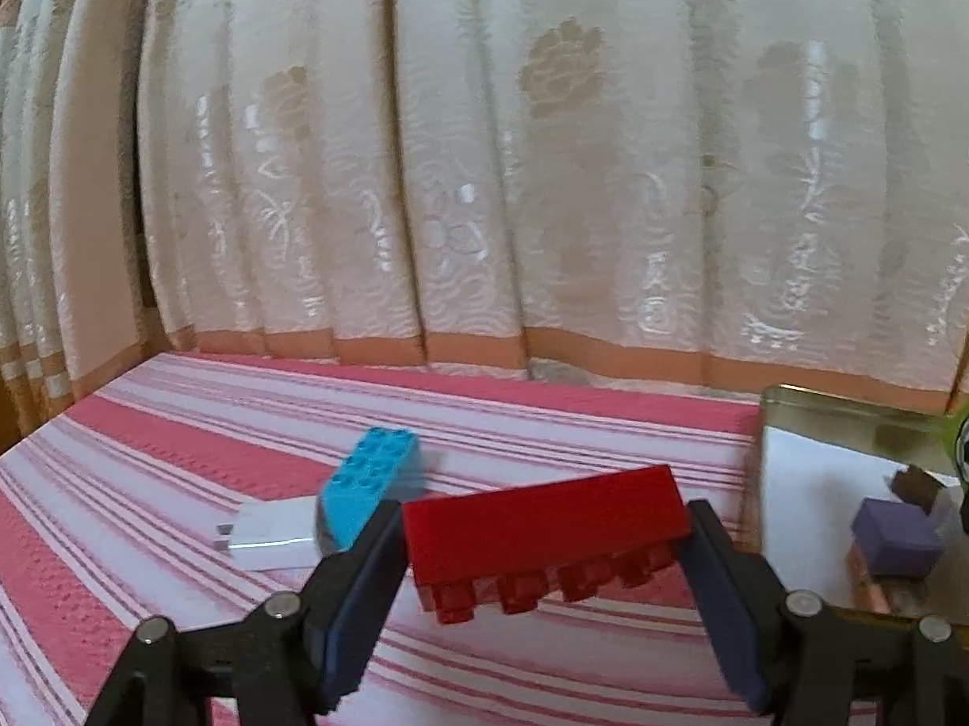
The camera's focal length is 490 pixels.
Prompt: Would a person facing the camera need to reach to their right to get the small purple block located at 898,541?
Response: No.

Prompt: Suppose this picture is shown in an ordinary, unmirrored preview. Does the small purple block located at 898,541 appear on the left or right side of the blue brick located at 382,466?
Response: Right.

Prompt: With only the camera's flash lighting them and equally reflective surfaces, which should I tell someone will look brighter, the small purple block located at 898,541 or the long red plastic building brick located at 518,544?
Response: The long red plastic building brick.

